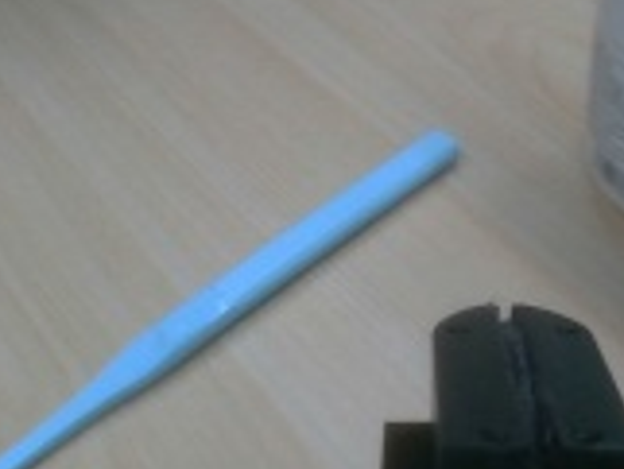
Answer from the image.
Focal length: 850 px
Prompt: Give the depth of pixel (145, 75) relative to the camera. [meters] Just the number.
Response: 0.303

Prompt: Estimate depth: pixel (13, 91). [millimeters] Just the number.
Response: 307

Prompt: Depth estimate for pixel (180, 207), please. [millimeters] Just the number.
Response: 256

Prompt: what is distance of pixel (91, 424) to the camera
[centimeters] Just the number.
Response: 20.8

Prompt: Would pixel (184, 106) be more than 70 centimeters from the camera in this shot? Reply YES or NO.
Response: NO

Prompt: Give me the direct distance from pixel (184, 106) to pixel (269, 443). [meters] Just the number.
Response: 0.132

